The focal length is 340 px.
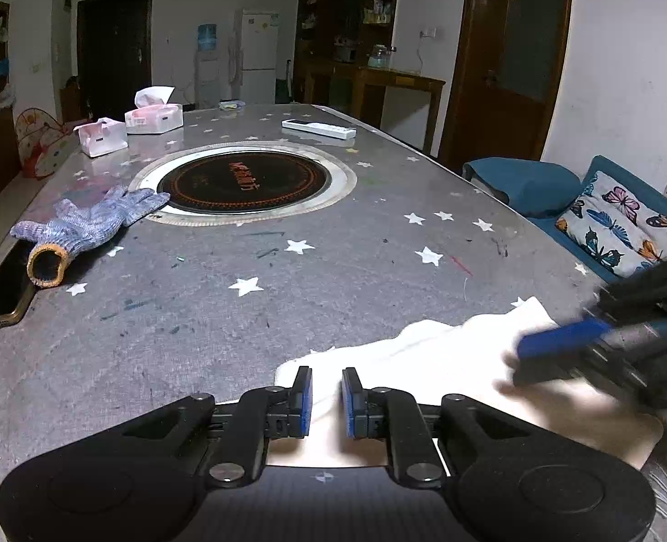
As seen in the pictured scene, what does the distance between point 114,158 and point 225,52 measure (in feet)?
14.228

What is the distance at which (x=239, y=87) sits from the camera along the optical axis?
151.47 inches

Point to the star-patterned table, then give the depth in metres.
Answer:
(242, 328), 0.213 metres

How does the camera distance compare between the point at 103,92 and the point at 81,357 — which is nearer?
the point at 81,357

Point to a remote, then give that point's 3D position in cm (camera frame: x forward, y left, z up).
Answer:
[318, 129], at (63.2, 2.8, 28.2)

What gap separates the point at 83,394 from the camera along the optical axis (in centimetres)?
15.1

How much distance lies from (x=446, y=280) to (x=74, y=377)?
29.3cm

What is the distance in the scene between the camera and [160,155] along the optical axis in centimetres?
50.7

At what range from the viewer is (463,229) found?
364 mm

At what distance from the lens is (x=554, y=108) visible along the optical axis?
146.7cm

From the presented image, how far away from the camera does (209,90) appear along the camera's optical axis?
392.8 cm

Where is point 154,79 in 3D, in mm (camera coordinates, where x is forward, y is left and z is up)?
(3528, 2364, 2615)

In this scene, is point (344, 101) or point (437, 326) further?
point (344, 101)

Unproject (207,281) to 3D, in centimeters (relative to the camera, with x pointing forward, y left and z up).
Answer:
(24.7, 9.6, -0.8)

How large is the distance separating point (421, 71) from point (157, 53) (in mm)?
3421

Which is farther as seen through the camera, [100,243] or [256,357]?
[100,243]

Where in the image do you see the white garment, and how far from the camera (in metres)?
[420,355], 0.190 metres

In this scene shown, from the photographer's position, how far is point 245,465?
0.192 ft

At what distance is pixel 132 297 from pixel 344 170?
0.343m

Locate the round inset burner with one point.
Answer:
(245,179)

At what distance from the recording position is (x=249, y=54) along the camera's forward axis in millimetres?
3597
